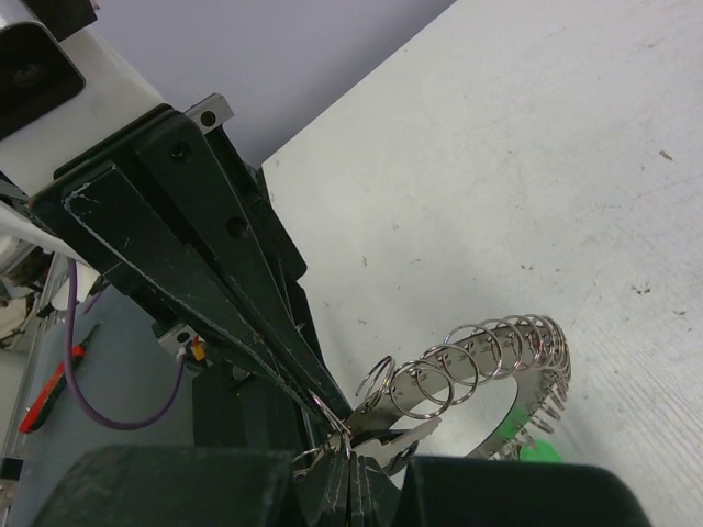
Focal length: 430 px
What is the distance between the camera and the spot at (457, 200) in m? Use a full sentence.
Relative to the camera, the spot at (457, 200) sits at a depth of 0.412 meters.

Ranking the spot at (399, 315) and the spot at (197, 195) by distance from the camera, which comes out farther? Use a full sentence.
In terms of distance to the camera, between the spot at (399, 315) and the spot at (197, 195) the larger belongs to the spot at (399, 315).

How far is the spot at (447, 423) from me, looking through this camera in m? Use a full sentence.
The spot at (447, 423) is at a depth of 0.315 meters.

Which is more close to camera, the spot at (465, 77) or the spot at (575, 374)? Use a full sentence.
Checking the spot at (465, 77) against the spot at (575, 374), the one with less depth is the spot at (575, 374).

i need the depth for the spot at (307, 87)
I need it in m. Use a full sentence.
The distance from the camera to the spot at (307, 87) comes out to 0.654 meters.

